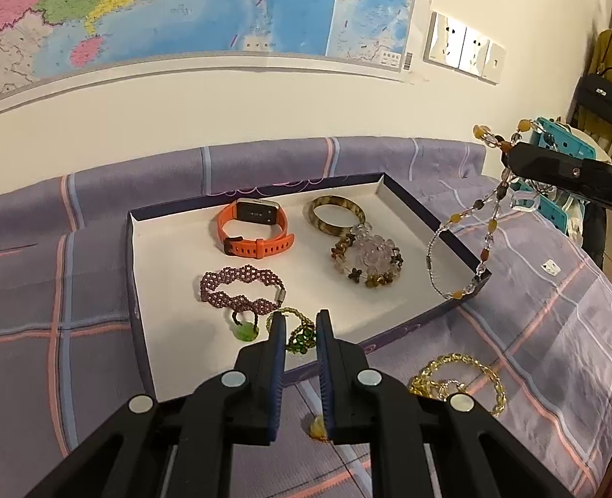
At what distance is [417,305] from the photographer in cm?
25.2

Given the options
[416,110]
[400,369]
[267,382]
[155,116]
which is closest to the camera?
[267,382]

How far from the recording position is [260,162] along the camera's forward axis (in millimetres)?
354

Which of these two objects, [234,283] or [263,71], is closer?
[234,283]

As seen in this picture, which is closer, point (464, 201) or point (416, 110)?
point (464, 201)

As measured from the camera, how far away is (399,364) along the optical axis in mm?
208

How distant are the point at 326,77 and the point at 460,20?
11.19 inches

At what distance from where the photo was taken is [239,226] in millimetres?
291

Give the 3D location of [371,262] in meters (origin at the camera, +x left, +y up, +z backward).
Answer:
(-0.059, -0.012, -0.269)

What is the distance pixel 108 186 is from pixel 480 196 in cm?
52.9

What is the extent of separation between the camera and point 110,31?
0.192m

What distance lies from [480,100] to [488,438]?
0.645 metres

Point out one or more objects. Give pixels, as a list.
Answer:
- purple plaid sheet [16, 320]
- mixed-bead necklace [459, 241]

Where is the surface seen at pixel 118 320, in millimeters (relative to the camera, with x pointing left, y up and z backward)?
(143, -55, -194)

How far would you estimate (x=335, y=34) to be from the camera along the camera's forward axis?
304 mm

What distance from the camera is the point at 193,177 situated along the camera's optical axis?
322 mm

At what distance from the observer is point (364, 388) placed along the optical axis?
7.5 cm

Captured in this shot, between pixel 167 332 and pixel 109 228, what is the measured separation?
144 mm
